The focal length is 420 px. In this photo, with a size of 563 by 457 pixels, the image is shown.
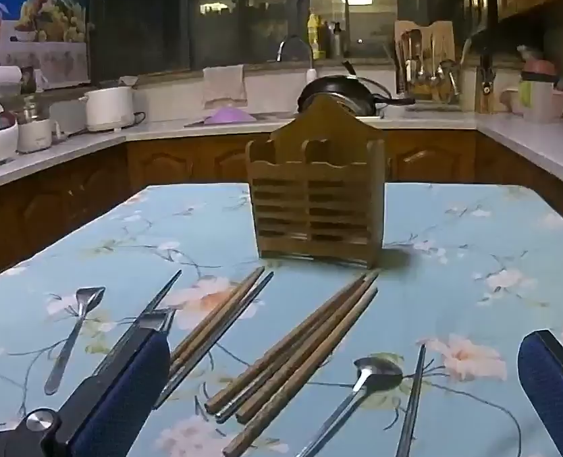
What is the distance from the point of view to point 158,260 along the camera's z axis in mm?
507

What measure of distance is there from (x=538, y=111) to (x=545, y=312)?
1.279 metres

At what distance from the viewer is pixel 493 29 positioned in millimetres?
1748

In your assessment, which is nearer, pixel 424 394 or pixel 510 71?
pixel 424 394

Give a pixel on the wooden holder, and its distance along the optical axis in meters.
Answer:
(317, 196), 0.447 meters

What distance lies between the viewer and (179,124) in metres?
1.818

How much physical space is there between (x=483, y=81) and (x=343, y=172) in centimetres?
151.6

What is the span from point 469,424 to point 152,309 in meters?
0.305

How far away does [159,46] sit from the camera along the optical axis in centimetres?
222.6

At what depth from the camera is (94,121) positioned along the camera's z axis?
1.868m

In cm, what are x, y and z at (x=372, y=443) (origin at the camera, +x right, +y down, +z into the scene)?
(5.0, 12.9, 22.2)

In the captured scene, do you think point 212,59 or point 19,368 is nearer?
point 19,368

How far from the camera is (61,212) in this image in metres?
1.319

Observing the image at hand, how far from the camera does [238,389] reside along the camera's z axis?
0.920 feet

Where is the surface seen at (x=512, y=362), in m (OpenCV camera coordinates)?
(0.168, 0.102, 0.264)

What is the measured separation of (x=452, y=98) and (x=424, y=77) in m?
0.157

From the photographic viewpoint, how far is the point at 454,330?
317 mm

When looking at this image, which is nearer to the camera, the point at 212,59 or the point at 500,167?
the point at 500,167
